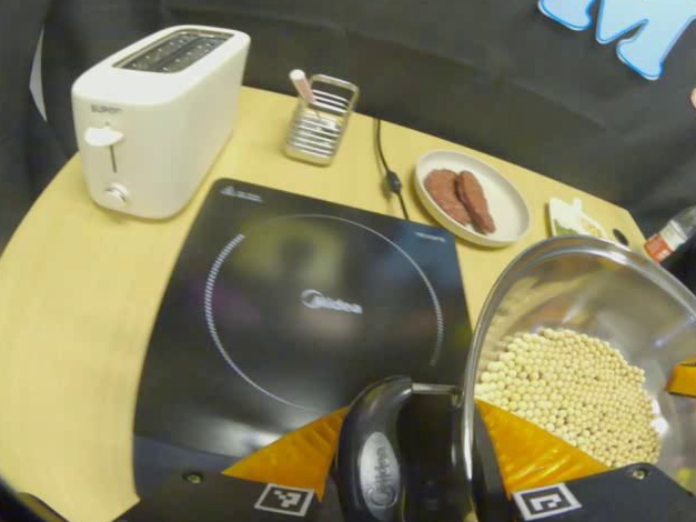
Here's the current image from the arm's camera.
**Question:** Is the induction cooktop at (x=309, y=304) out past 200 mm from the camera?
**Answer:** yes

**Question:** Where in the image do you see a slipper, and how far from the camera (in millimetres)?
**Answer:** slipper not visible

**Question:** Relative to the camera, is the spot at (x=482, y=178) farther off than the pot at (x=597, y=349)?
**Answer:** yes

